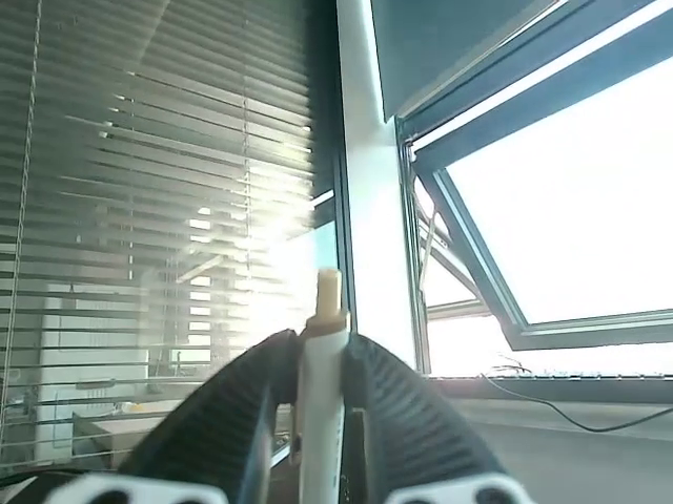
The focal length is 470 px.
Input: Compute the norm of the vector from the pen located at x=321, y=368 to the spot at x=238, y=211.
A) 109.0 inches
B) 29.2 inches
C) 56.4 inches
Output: B
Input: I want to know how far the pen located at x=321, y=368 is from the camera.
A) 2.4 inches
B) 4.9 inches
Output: B
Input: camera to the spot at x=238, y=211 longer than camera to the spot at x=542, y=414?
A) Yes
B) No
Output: A
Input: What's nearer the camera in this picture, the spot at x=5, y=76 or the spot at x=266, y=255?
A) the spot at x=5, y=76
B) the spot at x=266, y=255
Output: A
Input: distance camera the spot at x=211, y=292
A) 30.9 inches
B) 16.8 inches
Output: A
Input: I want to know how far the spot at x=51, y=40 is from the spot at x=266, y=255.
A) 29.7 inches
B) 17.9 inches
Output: B
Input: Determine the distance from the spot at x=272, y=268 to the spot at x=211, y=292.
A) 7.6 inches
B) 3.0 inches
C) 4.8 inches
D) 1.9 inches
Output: C
